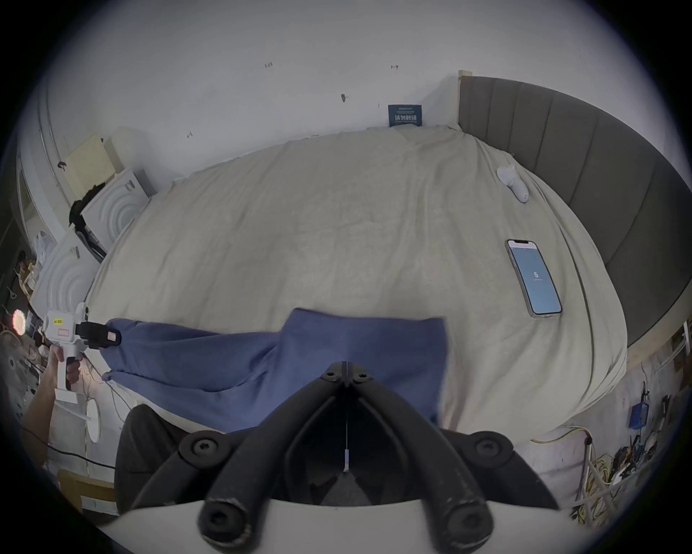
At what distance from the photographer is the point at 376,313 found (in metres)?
0.251

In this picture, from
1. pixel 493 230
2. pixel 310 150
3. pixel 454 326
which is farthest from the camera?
pixel 310 150

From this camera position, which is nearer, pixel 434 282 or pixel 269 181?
pixel 434 282

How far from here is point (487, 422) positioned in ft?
0.487

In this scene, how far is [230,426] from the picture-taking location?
0.172 m

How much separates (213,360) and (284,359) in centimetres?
10.5

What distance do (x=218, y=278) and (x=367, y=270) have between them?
26.6 centimetres

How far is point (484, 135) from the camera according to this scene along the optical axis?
53.6 cm

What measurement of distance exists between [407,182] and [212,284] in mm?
448

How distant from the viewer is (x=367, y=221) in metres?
0.353

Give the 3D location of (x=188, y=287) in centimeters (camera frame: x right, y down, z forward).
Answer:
(-31.0, 2.0, 32.8)

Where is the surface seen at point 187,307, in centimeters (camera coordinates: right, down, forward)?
(-28.9, 5.4, 30.0)

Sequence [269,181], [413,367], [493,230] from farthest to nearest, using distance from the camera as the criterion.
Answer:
1. [269,181]
2. [493,230]
3. [413,367]

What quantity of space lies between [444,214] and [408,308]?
0.204 metres

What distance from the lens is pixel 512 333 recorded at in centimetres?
19.9

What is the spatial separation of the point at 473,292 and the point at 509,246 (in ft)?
0.419

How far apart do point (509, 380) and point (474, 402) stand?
0.171 ft

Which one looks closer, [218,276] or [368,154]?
[218,276]

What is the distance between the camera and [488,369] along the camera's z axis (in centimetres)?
18.3

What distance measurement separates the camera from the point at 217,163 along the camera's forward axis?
1.003m

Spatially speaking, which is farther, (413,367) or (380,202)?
(380,202)

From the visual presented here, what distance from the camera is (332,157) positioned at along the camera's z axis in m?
0.575

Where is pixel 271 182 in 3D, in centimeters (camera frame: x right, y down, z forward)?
(-21.4, -27.4, 52.7)
